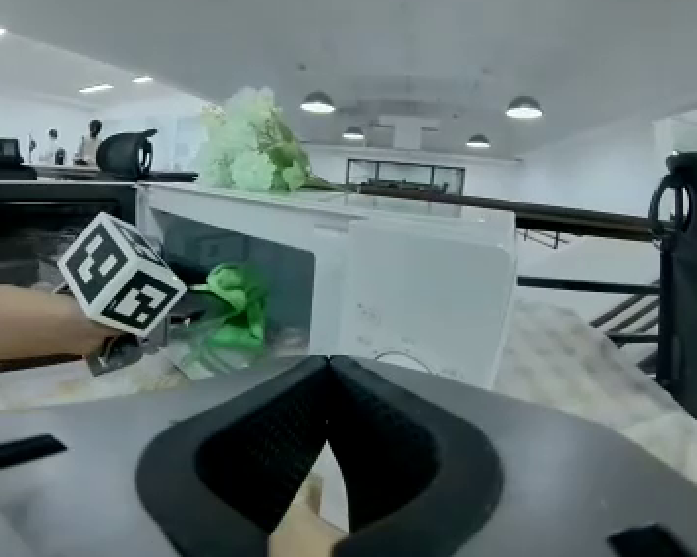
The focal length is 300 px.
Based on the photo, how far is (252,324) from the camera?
0.393 metres

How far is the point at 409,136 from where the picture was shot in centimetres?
642.7

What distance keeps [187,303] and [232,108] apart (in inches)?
9.19

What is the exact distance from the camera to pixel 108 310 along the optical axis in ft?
0.709

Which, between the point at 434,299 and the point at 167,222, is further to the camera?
the point at 167,222

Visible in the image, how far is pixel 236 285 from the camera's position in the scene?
0.376 meters

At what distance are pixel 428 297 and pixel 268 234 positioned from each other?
0.460ft

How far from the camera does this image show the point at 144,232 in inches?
13.96

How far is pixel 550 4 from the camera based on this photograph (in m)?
2.324

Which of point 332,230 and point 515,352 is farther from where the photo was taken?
point 515,352

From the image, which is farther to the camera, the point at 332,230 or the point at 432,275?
the point at 332,230

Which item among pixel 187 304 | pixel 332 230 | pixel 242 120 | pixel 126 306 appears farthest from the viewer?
pixel 187 304

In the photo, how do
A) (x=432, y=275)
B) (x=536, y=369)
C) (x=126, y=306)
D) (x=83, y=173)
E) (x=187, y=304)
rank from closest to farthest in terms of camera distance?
(x=432, y=275) → (x=126, y=306) → (x=187, y=304) → (x=536, y=369) → (x=83, y=173)

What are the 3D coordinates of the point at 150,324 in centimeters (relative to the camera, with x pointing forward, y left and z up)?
(26.0, 19.2, -5.2)

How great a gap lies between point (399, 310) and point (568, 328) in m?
0.708

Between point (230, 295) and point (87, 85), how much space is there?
8661mm

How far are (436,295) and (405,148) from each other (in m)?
7.305

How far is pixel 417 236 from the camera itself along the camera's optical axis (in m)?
0.138

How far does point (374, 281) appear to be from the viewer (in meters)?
0.159

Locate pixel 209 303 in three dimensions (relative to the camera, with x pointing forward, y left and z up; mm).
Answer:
(347, 170, -35)

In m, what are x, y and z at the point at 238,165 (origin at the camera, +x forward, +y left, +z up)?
(0.277, 0.114, 0.114)

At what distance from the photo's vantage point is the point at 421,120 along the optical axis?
619.6 cm

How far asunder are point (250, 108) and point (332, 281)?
0.222 meters
